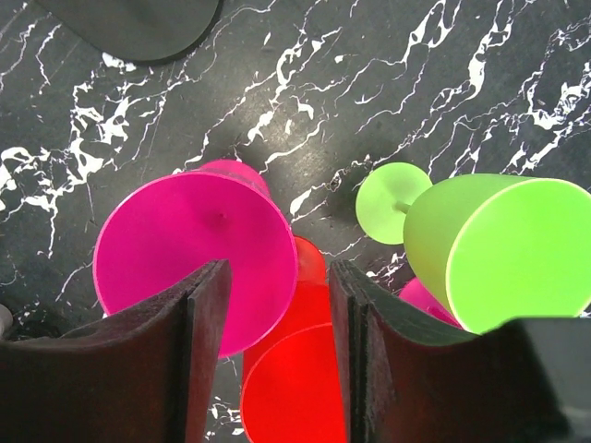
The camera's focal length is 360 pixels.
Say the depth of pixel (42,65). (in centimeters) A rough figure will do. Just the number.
27
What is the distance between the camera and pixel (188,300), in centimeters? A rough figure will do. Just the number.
10
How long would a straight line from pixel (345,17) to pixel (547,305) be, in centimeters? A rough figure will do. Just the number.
25
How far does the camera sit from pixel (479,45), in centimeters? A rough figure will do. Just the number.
31
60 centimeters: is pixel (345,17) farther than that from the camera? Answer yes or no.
no
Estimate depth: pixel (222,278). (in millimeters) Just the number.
133
